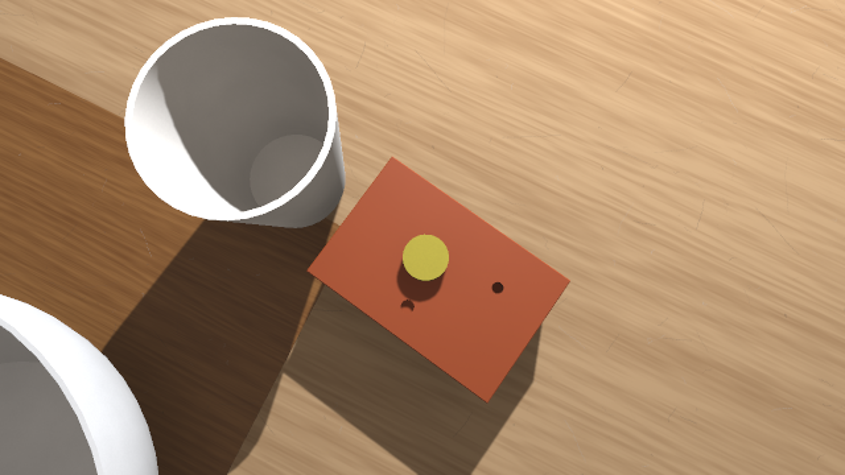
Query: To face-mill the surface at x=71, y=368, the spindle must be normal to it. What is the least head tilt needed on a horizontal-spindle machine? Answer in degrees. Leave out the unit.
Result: 2
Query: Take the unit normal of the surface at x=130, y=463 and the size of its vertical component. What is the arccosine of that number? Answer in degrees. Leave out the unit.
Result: 84
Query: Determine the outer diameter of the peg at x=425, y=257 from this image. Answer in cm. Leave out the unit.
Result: 2
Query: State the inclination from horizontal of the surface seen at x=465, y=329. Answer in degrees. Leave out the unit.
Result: 0
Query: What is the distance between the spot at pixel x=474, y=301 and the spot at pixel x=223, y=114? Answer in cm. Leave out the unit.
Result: 16
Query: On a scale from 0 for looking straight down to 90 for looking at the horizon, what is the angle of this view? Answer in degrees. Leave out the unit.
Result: 8
